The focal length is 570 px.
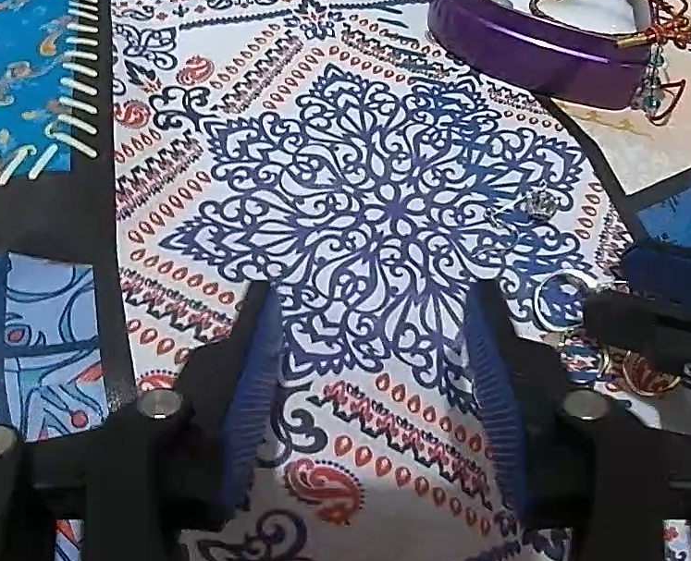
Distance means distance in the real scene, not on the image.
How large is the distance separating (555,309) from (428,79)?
106 millimetres

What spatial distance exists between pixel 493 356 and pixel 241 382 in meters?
0.045

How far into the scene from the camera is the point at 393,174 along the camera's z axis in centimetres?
18.9

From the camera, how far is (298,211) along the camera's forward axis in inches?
7.08

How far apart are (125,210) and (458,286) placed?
0.336 feet

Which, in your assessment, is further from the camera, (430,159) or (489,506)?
(430,159)

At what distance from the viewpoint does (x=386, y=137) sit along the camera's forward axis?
19.5 cm

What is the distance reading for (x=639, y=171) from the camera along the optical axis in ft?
0.622

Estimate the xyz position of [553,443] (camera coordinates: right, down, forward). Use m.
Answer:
(0.030, 0.025, 0.079)

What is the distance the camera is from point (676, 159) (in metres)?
0.191

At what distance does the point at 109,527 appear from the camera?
62mm

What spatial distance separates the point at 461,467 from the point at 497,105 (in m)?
0.139

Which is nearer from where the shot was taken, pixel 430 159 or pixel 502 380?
pixel 502 380

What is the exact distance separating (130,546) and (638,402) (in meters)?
0.145

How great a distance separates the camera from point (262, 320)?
0.368 ft

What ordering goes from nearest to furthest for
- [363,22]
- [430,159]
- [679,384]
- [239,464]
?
1. [239,464]
2. [679,384]
3. [430,159]
4. [363,22]

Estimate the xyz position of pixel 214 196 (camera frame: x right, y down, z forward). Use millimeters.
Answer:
(-42, -26, 179)

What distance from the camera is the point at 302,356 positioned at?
0.143 m

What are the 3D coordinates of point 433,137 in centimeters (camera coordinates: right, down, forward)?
(3.1, -5.0, 19.6)

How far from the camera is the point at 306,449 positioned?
0.126m

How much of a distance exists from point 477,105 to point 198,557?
0.594 feet

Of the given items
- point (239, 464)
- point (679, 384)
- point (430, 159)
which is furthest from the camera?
point (430, 159)
